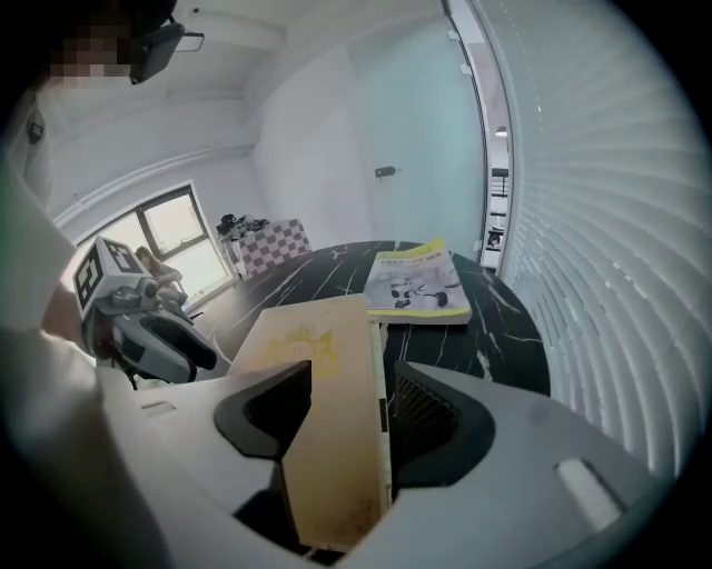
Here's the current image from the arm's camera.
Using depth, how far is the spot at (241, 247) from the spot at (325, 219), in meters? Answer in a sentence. A string stretched from the spot at (241, 247) to the spot at (325, 219) would measure 1.162 m.
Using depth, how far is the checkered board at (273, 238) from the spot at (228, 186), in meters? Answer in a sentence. A string stretched from the checkered board at (273, 238) to the spot at (228, 186) would measure 1.945 m.
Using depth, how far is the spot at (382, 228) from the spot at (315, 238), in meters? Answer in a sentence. A string stretched from the spot at (382, 228) to the spot at (315, 238) would measure 1.107 m.
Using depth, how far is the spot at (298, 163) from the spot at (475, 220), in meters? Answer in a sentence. A string stretched from the spot at (298, 163) to the spot at (475, 220) would measure 2.088 m.
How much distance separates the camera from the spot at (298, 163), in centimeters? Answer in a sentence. From the lens, the spot at (298, 163) is about 182.1 cm away.
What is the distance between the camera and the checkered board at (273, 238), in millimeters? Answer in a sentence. From the viewpoint of this photo, the checkered board at (273, 238) is 1380 mm away.
